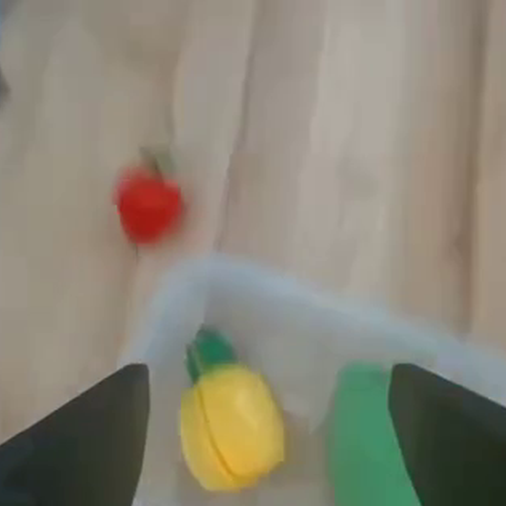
[request] What is the real-world size of the toy pineapple located at (231, 431) at its longest?
[reply] 7.0 centimeters
[request] The toy pineapple located at (231, 431) width?
[reply] 4.8 centimeters
[request] What is the distance between the camera and the toy pineapple located at (231, 431)?
[reply] 23.4 centimeters
